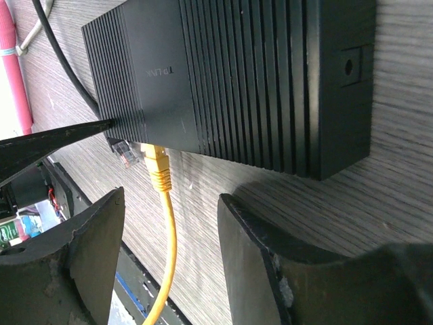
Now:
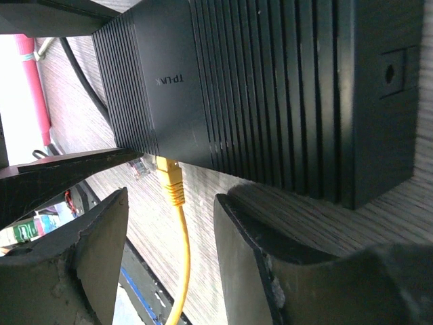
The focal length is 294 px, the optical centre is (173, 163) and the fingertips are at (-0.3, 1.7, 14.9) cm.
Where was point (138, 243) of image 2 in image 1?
[126, 235]
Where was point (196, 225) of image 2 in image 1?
[184, 209]
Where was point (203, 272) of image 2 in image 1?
[191, 255]
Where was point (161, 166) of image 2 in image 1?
[150, 154]
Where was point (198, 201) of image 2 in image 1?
[188, 185]
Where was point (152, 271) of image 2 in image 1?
[140, 262]
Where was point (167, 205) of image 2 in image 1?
[155, 192]
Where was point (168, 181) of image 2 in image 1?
[156, 168]
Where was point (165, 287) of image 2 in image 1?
[153, 276]
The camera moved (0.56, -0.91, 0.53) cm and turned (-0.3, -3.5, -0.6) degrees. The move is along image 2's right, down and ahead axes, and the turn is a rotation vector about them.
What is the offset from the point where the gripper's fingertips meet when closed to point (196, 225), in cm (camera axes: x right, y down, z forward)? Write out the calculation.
In image 1: (184, 209)
Lens distortion: small
Without the rotation = (184, 209) rotated by (0.3, 3.5, 0.6) degrees = (202, 208)
Shift in y = 208 - 225 = -17 px
Pixels from centre = 208 - 163 = 45 px
Depth = (focal length * move down - pixels from centre * move ahead) / shift = (294 * (-0.91) - 45 * 0.53) / (-17) = (-267.54 - 23.85) / (-17) = -291.39 / (-17) = 17.1 cm
Right of the camera = (x - centre x) * depth / focal length = (196 - 173) * 17.1 / 294 = 1.3 cm
Down from the camera = (y - centre y) * depth / focal length = (225 - 163) * 17.1 / 294 = 3.6 cm
From the fingertips = (right, down, depth) - fingertips = (1.3, 3.6, 17.1) - (-0.3, 1.7, 14.9) = (1.6, 1.9, 2.2) cm
Between the fingers? no
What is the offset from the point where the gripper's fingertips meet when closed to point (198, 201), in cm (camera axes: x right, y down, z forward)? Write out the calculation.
In image 1: (188, 185)
Lens distortion: small
Without the rotation = (188, 185) rotated by (0.3, 3.5, 0.6) degrees = (206, 184)
Shift in y = 184 - 201 = -17 px
Pixels from centre = 184 - 163 = 21 px
Depth = (focal length * move down - pixels from centre * move ahead) / shift = (294 * (-0.91) - 21 * 0.53) / (-17) = (-267.54 - 11.13) / (-17) = -278.67 / (-17) = 16.4 cm
Right of the camera = (x - centre x) * depth / focal length = (198 - 173) * 16.4 / 294 = 1.4 cm
Down from the camera = (y - centre y) * depth / focal length = (201 - 163) * 16.4 / 294 = 2.1 cm
From the fingertips = (right, down, depth) - fingertips = (1.4, 2.1, 16.4) - (-0.3, 1.7, 14.9) = (1.7, 0.4, 1.5) cm
Between the fingers? maybe
